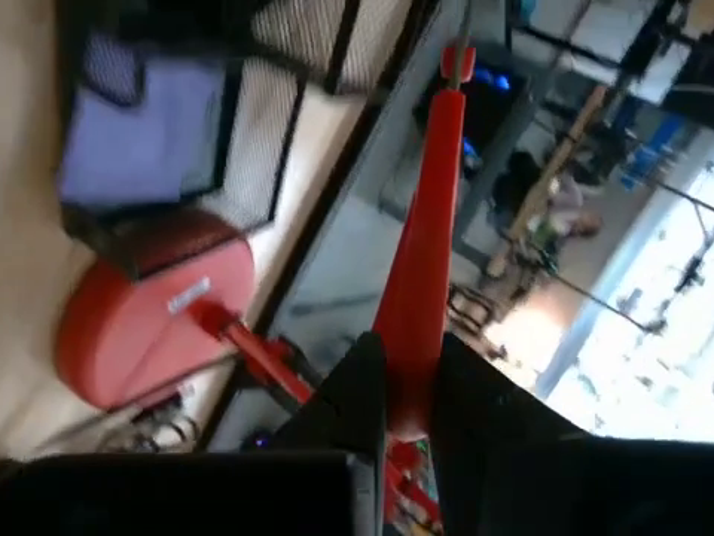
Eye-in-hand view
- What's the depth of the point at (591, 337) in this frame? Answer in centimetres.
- 347.9 cm
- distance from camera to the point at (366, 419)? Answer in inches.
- 2.6 in
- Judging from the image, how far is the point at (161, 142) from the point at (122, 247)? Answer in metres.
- 0.062 m
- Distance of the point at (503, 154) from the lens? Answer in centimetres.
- 277.2 cm
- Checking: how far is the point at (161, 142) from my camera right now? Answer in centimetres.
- 26.0 cm
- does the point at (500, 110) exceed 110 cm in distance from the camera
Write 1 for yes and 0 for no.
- 1
